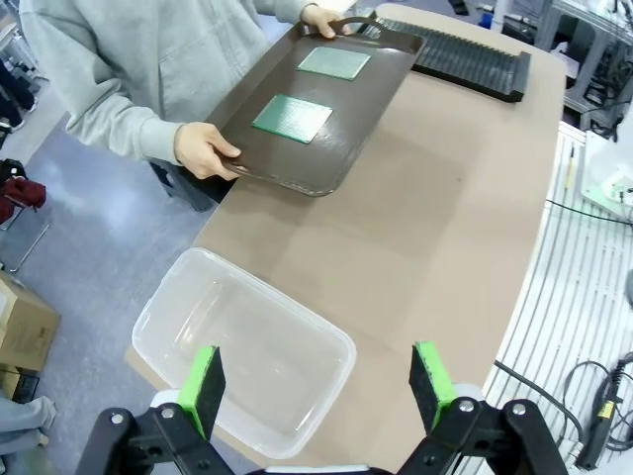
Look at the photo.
**Question:** Is the camera more than 100 centimetres away from the spot at (189, 227)? True or false?
**Answer:** true

**Question:** I want the depth gap: how far behind the spot at (174, 131) is the spot at (103, 387) (cm)?
**Answer:** Roughly 93.2 centimetres farther from the camera.

**Question:** Which would the camera see as farther away: the spot at (505, 241) or the spot at (320, 162)?
**Answer:** the spot at (505, 241)

**Question:** Pick the farther one: the spot at (267, 373) or the spot at (45, 417).
**Answer:** The spot at (45, 417) is further.

